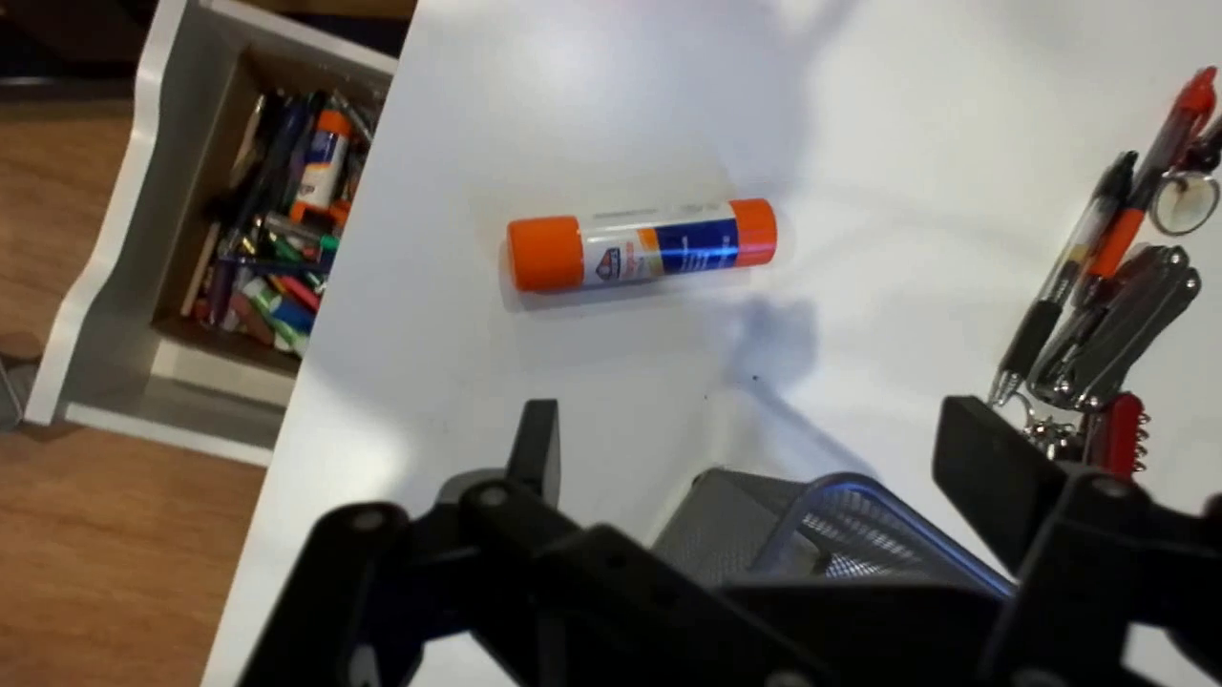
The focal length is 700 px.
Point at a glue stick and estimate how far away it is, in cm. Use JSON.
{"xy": [600, 249], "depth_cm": 26.4}
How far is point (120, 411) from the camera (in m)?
0.50
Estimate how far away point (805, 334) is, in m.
0.31
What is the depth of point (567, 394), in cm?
28.8
